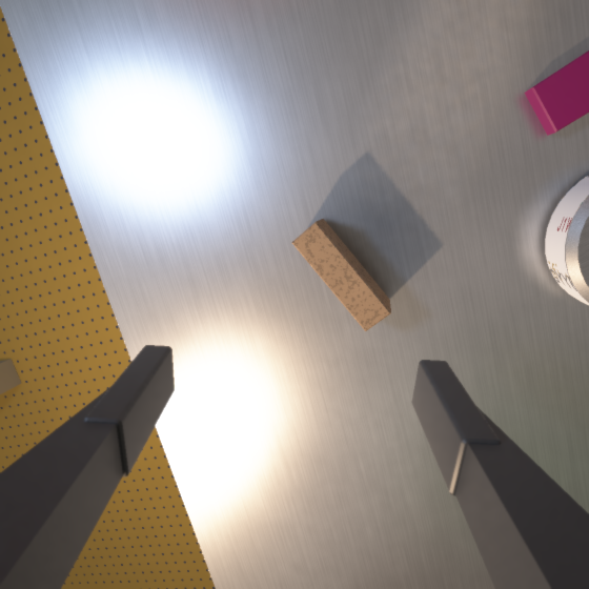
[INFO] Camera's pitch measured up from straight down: 18 degrees
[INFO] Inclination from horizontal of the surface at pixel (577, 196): 90 degrees
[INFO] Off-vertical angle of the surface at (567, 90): 90 degrees
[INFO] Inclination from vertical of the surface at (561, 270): 0 degrees
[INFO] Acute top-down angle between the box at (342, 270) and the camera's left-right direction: 49 degrees
